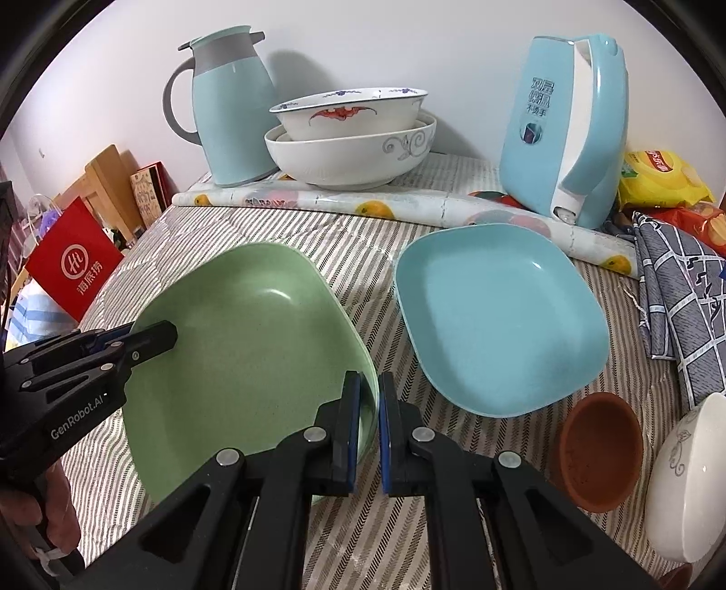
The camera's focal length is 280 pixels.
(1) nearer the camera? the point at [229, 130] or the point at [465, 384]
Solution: The point at [465, 384]
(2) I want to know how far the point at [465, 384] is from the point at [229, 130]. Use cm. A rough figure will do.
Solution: 39 centimeters
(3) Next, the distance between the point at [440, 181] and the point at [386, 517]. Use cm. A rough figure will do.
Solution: 33 centimeters
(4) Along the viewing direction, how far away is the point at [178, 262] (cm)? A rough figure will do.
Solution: 26 centimeters
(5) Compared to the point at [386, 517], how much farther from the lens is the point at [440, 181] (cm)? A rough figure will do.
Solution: 18 centimeters
